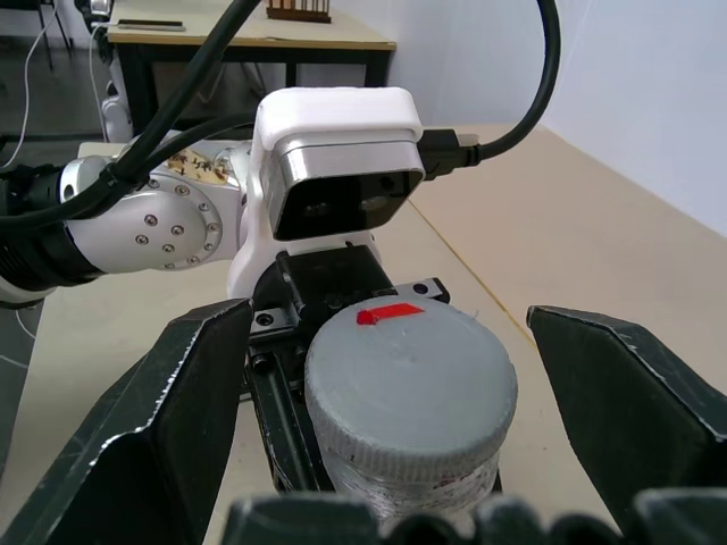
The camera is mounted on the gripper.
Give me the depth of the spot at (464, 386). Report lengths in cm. 10.1 cm
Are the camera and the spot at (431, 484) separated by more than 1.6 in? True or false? true
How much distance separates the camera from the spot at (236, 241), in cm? 22.8 cm
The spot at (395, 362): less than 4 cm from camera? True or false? false
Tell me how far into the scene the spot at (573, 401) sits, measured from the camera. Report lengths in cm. 8.6 cm
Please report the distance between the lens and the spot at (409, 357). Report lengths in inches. 4.2 in
